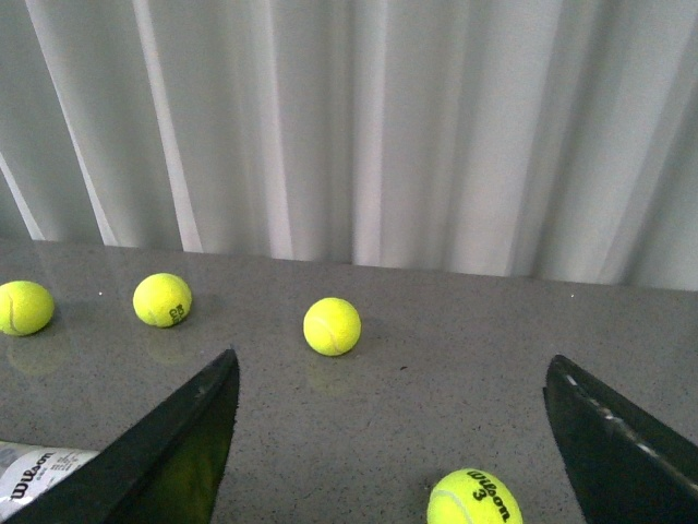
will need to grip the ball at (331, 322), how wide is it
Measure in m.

Probably around 0.067 meters.

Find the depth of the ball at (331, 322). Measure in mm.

The depth is 500 millimeters.

